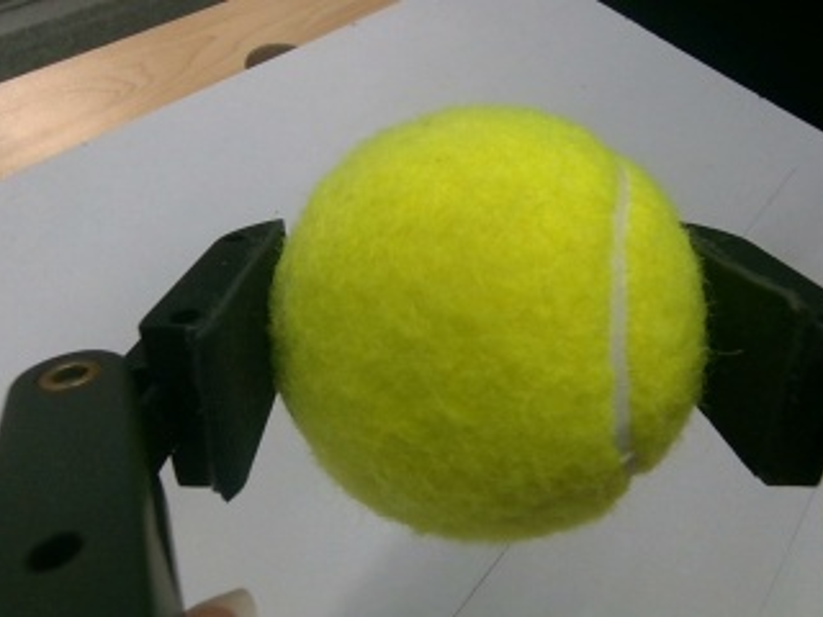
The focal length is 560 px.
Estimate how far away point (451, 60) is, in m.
0.40
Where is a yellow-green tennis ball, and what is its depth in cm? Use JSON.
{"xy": [489, 302], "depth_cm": 7.1}
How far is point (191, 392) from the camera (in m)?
0.08
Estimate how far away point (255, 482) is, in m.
0.22
